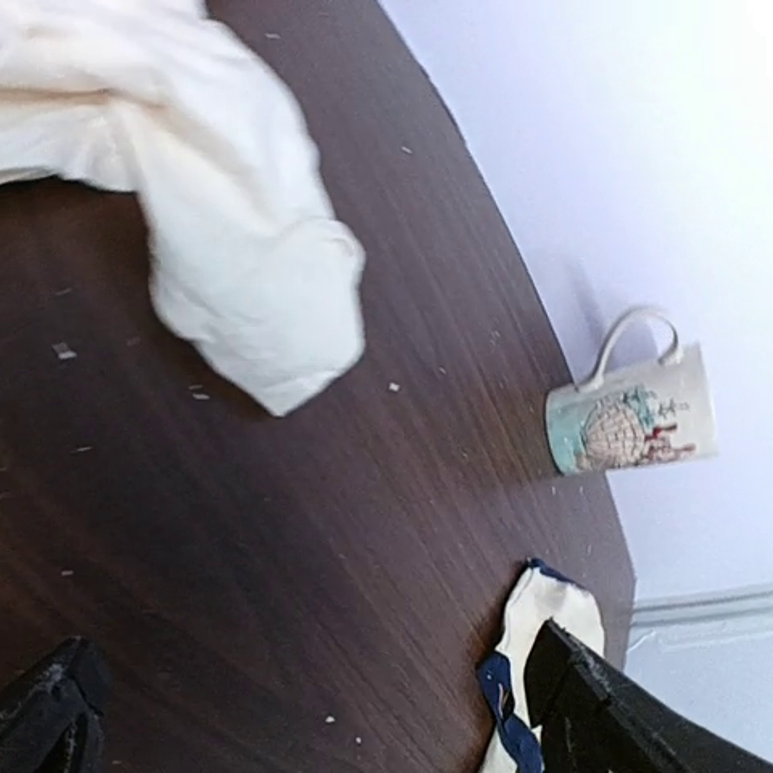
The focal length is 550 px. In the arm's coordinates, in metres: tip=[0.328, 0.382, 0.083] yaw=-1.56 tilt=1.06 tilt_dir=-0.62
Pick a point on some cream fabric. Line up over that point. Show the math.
Cream fabric: at (115, 95)
Going straight down, the gripper lands at: (141, 641)
Gap right in the image ~ -0.044 m
Gap up in the image ~ 0.149 m
Image right, in the arm's axes = (cos(yaw), sin(yaw)) = (cos(-1.56), sin(-1.56)) = (0.011, -1.000)
Image up, in the arm's axes = (-sin(yaw), cos(yaw)) = (1.000, 0.011)
Move = gap right * image right + gap up * image up = -0.044 * (0.011, -1.000) + 0.149 * (1.000, 0.011) = (0.149, 0.046) m
New position = tip + move = (0.328, 0.382) + (0.149, 0.046) = (0.477, 0.428) m
Length of the move = sqrt(0.149**2 + 0.046**2) = 0.156 m
Lined up already (within 0.02 m)? 0.156 >= 0.02, so no
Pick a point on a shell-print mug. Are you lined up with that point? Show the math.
Shell-print mug: at (641, 414)
Going straight down, the gripper lands at: (141, 641)
Gap right in the image ~ 0.340 m
Gap up in the image ~ 0.120 m
Image right, in the arm's axes = (cos(yaw), sin(yaw)) = (cos(-1.56), sin(-1.56)) = (0.011, -1.000)
Image up, in the arm's axes = (-sin(yaw), cos(yaw)) = (1.000, 0.011)
Move = gap right * image right + gap up * image up = 0.340 * (0.011, -1.000) + 0.120 * (1.000, 0.011) = (0.124, -0.339) m
New position = tip + move = (0.328, 0.382) + (0.124, -0.339) = (0.452, 0.043) m
Length of the move = sqrt(0.124**2 + (-0.339)**2) = 0.361 m
Lined up (within 0.02 m)? 0.361 >= 0.02, so no
